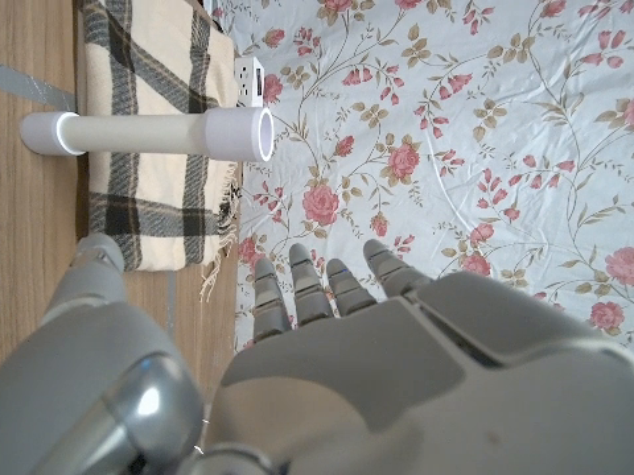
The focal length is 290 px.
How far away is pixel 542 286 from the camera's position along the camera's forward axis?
626 millimetres

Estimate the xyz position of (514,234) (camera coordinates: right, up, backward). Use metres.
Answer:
(0.360, 0.004, -0.618)

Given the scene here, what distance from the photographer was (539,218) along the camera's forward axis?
23.97 inches

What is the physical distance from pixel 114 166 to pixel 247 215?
41.9cm

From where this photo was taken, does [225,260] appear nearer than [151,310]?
No

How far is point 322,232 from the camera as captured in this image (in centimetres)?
66.5

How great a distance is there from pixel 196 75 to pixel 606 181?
69.7cm

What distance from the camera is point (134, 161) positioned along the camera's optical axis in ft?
0.959

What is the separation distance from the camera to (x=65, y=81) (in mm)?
250

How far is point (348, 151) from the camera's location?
63.5 centimetres

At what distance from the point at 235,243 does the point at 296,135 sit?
26.5 cm

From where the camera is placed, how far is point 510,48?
1.892 feet

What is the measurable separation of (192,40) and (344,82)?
0.318m

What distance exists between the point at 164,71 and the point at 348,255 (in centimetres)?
46.6

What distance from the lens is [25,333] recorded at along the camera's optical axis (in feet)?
0.748

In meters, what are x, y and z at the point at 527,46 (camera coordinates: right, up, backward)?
(0.349, 0.297, -0.573)

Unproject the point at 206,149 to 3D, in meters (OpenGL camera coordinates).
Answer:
(-0.079, 0.058, -0.201)

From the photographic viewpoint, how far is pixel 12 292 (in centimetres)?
21.5

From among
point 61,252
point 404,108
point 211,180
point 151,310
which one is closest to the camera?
point 61,252

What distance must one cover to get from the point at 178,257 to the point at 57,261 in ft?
0.487

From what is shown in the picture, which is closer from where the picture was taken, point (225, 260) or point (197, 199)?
point (197, 199)

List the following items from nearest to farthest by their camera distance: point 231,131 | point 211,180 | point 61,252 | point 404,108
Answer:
point 231,131
point 61,252
point 211,180
point 404,108

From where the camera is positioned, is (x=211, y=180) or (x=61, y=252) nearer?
(x=61, y=252)
